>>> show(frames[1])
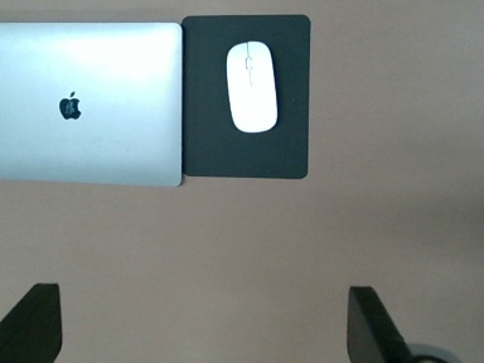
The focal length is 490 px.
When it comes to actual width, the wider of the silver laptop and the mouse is the silver laptop.
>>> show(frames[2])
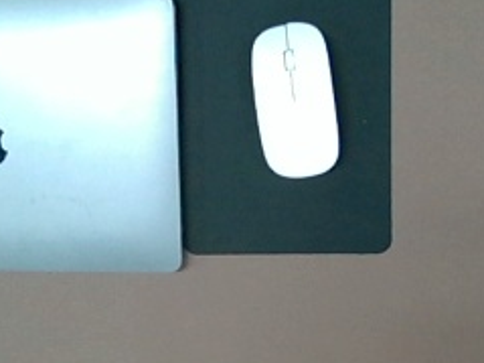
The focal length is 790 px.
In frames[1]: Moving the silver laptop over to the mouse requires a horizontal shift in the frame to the right.
